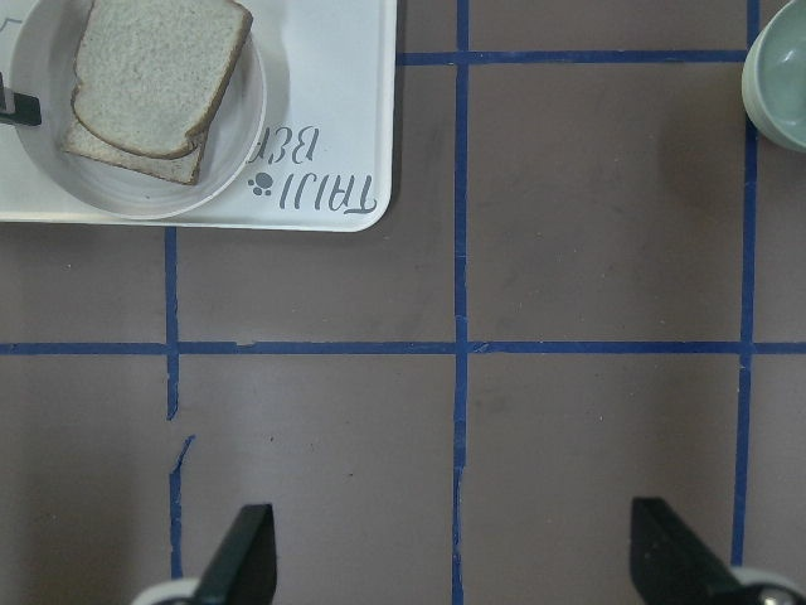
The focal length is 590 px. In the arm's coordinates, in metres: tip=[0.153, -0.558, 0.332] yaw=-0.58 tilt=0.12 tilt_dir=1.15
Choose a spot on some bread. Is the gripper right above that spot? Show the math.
Bread: pixel (155, 59)
Going straight down, the gripper lands at: (429, 373)
Gap right in the picture ≈ -0.200 m
Gap up in the picture ≈ 0.248 m
Picture right, in the arm's axes = (cos(yaw), sin(yaw)) = (cos(-0.58), sin(-0.58)) = (0.836, -0.548)
Picture up, in the arm's axes = (-sin(yaw), cos(yaw)) = (0.548, 0.836)
Move = gap right × picture right + gap up × picture up = -0.200 × (0.836, -0.548) + 0.248 × (0.548, 0.836) = (-0.031, 0.317) m
Target = tip + move = (0.153, -0.558) + (-0.031, 0.317) = (0.122, -0.241) m
Length of the move = √((-0.031)² + 0.317²) = 0.319 m
Lined up (within 0.02 m)? 0.319 ≥ 0.02, so no
